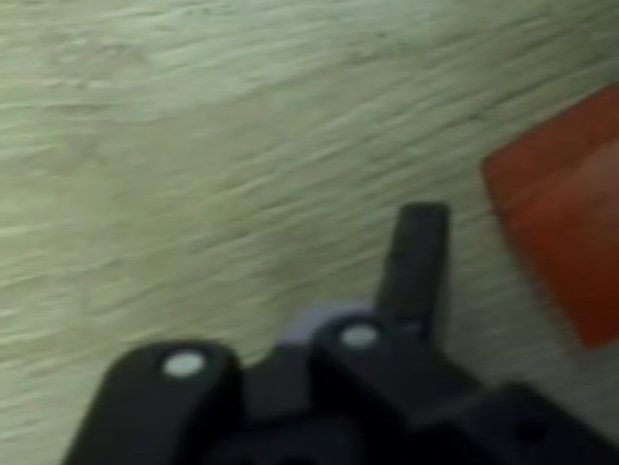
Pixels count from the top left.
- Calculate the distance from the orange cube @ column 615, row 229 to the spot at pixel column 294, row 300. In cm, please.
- ~8.3 cm.
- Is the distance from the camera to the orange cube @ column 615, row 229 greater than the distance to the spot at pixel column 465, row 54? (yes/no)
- No.
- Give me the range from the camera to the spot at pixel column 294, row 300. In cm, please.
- ~24.5 cm.
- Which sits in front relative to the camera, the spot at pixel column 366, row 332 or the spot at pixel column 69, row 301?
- The spot at pixel column 366, row 332.
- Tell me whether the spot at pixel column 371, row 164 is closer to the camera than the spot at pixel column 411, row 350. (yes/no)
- No.
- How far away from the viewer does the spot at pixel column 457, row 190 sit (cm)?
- ~23.6 cm.
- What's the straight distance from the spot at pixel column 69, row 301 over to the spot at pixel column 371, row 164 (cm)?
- ~7.6 cm.
